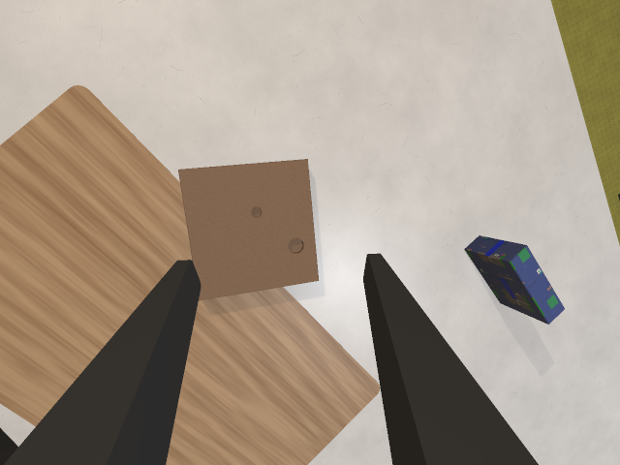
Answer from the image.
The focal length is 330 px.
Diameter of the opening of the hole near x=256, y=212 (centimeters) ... 1
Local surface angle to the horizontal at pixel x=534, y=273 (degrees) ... 0
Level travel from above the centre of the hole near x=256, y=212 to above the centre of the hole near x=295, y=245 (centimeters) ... 4
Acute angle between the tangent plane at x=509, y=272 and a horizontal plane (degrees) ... 90
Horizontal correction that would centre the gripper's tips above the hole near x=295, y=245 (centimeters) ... 4
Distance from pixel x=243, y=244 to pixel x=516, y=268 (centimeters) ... 24
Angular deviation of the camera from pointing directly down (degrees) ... 16
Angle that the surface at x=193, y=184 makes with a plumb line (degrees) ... 90
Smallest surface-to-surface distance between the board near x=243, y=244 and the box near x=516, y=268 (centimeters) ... 16
